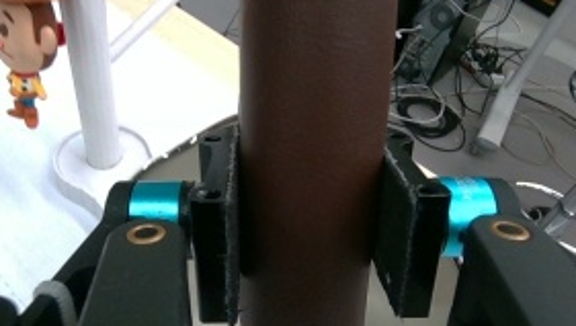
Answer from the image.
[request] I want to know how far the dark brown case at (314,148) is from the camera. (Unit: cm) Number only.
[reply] 9
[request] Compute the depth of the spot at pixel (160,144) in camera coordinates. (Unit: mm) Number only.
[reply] 284
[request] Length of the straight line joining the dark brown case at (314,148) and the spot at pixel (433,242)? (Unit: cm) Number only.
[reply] 3
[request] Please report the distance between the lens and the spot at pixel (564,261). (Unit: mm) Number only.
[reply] 66
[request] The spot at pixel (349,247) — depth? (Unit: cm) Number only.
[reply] 9
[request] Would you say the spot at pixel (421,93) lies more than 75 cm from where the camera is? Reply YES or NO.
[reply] YES
